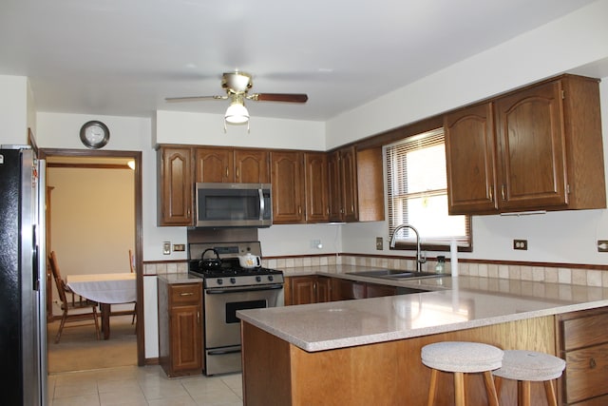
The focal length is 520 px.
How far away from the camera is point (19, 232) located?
282cm

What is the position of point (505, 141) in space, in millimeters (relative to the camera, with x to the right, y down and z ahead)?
(1276, -390, 3285)

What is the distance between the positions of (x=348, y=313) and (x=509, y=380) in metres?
0.93

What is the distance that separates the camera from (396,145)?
494 cm

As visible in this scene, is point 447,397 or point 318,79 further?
point 318,79

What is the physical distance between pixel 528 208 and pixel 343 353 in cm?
163

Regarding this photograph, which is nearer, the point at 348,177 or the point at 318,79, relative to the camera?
the point at 318,79

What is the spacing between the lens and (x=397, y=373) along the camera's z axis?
2336 millimetres

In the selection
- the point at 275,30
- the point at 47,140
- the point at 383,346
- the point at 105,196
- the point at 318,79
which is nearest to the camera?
the point at 383,346

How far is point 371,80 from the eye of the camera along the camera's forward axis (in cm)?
400

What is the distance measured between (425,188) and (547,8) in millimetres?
2032

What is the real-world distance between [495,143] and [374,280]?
56.8 inches

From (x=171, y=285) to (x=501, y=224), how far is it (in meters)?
2.71

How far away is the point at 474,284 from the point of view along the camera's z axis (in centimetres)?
346

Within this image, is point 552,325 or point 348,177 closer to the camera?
point 552,325

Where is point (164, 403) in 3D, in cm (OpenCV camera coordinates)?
(-103, 149, 385)

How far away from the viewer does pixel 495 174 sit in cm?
336

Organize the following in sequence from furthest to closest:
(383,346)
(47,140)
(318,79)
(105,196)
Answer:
(105,196) → (47,140) → (318,79) → (383,346)

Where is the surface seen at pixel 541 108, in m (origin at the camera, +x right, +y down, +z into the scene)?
(1.40, -0.55, 3.05)

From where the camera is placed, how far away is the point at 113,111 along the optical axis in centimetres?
480

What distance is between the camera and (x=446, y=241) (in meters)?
4.30

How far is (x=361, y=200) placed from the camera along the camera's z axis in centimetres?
493

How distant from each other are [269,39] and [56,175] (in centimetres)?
639
